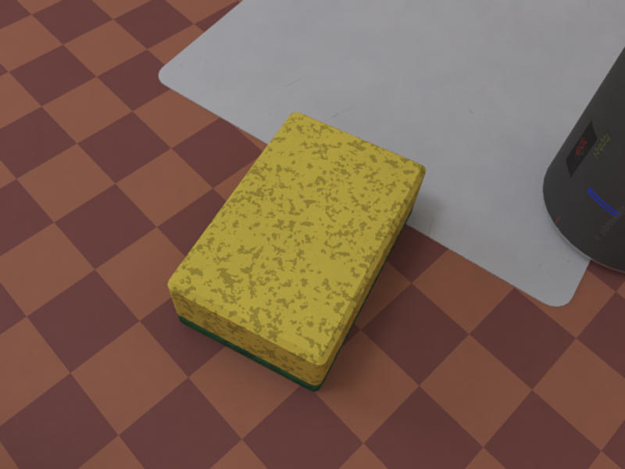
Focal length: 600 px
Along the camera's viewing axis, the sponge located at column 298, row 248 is 20 cm out.
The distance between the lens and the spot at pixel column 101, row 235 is 24 cm.
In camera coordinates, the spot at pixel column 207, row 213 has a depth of 24 cm.
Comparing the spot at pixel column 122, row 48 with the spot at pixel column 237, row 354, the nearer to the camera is the spot at pixel column 237, row 354.
